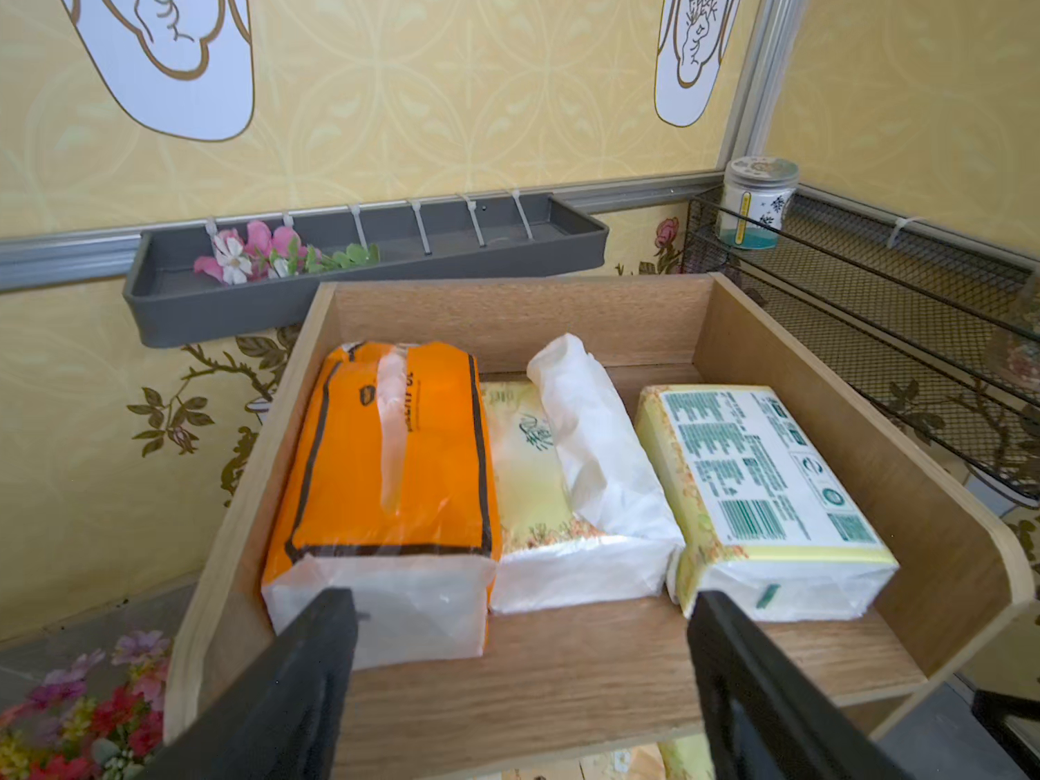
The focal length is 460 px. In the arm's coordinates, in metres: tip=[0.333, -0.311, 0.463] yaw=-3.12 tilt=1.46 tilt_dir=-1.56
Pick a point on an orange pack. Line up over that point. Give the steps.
Orange pack: pixel (393, 454)
Where the gripper would land: (500, 747)
Offset right in the picture ≈ -0.051 m
Offset up in the picture ≈ 0.101 m
Picture right, in the arm's axes = (cos(yaw), sin(yaw)) = (cos(-3.12), sin(-3.12)) = (-1.000, -0.022)
Picture up, in the arm's axes = (-sin(yaw), cos(yaw)) = (0.022, -1.000)
Move = offset right · picture right + offset up · picture up = -0.051 · (-1.000, -0.022) + 0.101 · (0.022, -1.000) = (0.053, -0.100) m
Target = tip + move = (0.333, -0.311) + (0.053, -0.100) = (0.386, -0.411) m
Length of the move = √(0.053² + (-0.100)²) = 0.113 m
Lined up before moving (within 0.02 m)? 0.113 ≥ 0.02, so no
